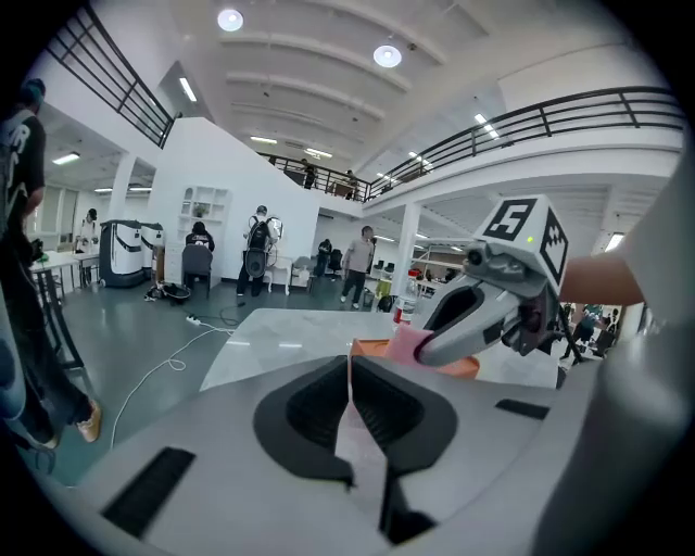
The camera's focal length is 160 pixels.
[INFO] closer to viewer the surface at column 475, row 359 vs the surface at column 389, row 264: The surface at column 475, row 359
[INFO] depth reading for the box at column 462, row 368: 0.8 ft
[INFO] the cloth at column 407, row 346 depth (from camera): 0.5 ft
